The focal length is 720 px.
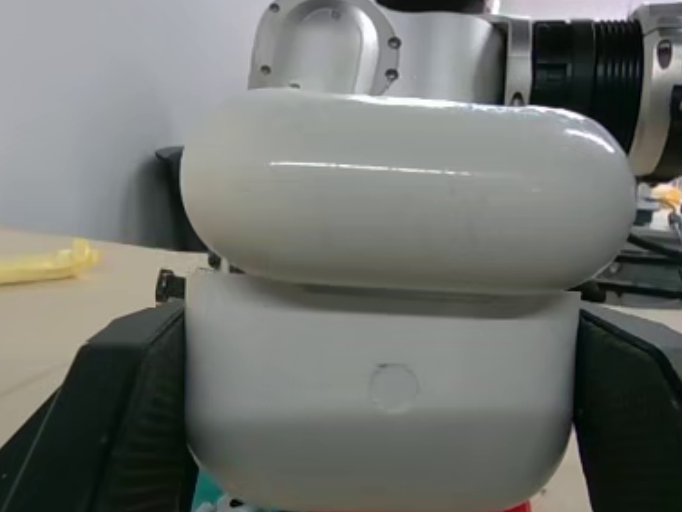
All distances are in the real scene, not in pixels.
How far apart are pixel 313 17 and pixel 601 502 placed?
0.224 metres

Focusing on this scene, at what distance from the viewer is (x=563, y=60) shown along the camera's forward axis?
0.862ft

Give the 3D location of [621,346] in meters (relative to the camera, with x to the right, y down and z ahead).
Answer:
(0.033, 0.011, 0.084)

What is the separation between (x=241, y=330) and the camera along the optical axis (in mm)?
87

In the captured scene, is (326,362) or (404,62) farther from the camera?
(404,62)

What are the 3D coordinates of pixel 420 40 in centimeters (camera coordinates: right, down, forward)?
(3.0, -8.0, 27.0)

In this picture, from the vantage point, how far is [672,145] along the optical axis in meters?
0.267

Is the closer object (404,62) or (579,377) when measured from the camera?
(579,377)

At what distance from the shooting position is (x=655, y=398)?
7.4 centimetres

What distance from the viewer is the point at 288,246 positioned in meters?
0.081

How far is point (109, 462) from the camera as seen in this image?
0.208ft

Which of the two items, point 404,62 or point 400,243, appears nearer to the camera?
point 400,243

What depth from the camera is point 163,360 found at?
0.271ft

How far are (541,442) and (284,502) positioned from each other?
33mm

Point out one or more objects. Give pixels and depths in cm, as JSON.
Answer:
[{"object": "case", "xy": [384, 398], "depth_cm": 8.6}]

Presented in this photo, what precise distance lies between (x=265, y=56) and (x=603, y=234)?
216 millimetres

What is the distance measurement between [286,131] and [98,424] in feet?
0.124

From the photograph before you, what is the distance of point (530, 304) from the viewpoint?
0.088 meters
